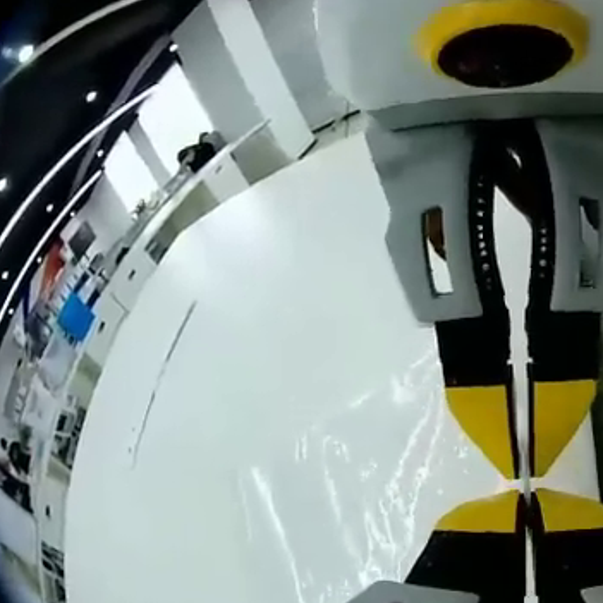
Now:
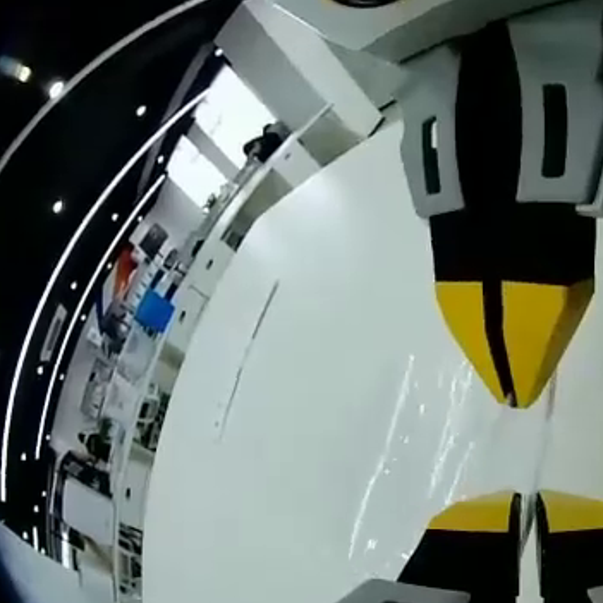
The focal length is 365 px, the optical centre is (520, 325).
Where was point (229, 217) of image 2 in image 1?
[155, 226]
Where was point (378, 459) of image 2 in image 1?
[297, 499]
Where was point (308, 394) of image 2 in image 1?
[223, 423]
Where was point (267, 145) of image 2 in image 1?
[200, 154]
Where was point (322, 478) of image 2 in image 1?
[239, 517]
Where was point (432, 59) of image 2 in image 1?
moved
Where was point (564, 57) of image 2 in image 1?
moved
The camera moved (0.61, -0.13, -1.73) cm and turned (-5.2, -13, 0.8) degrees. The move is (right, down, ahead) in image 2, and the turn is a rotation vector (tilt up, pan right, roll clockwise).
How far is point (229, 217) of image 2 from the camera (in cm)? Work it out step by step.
Same point in image 1: (155, 226)
Lens distortion: too large to triangulate
Estimated depth ≈ 222.2 cm
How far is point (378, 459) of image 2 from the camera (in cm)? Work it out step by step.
Same point in image 1: (297, 499)
Lens distortion: too large to triangulate
Estimated depth ≈ 25.2 cm
